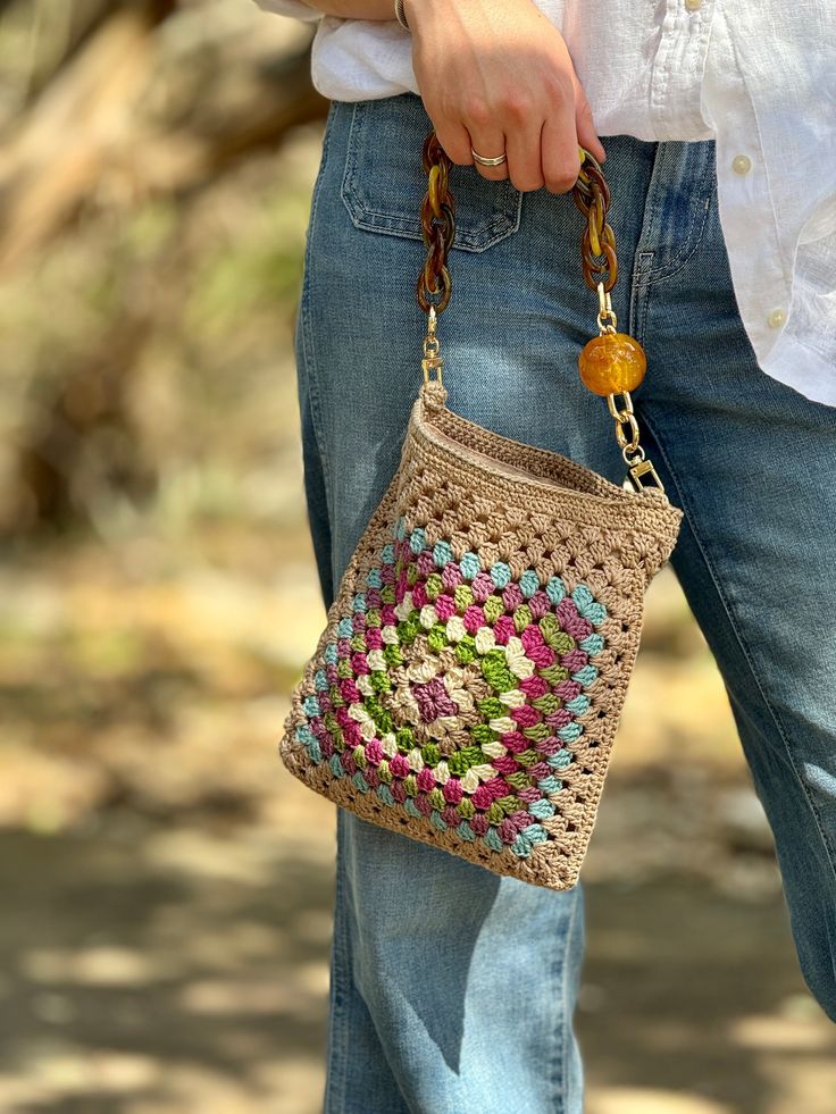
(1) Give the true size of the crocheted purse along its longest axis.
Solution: 13.8 inches.
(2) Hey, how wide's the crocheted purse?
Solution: 5.8 inches.
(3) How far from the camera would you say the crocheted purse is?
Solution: 44.3 inches.
